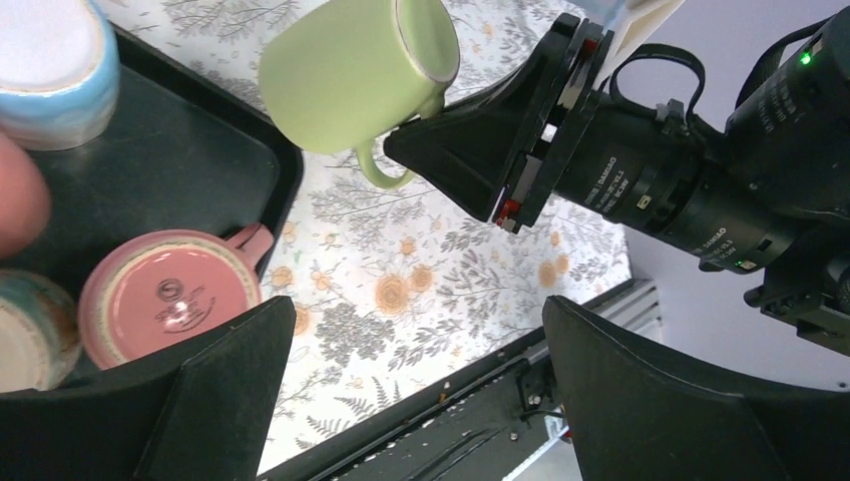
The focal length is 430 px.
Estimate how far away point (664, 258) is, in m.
0.79
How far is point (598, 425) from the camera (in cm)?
10.3
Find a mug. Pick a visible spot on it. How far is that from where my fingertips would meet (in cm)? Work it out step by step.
Where the fingertips would meet: at (420, 299), depth ≈ 14.9 cm
Mug: at (358, 67), depth ≈ 22.2 cm
Forward = object depth - fingertip depth = 22.2 - 14.9 = 7.3 cm
Right of the fingertips ≈ -3.3 cm
Down from the fingertips ≈ -11.1 cm
Straight-line distance = √(forward² + right² + down²) = √(7.3² + (-3.3)² + (-11.1)²) = 13.7 cm
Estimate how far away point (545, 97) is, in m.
0.19
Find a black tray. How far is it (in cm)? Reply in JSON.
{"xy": [189, 165], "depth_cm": 33.7}
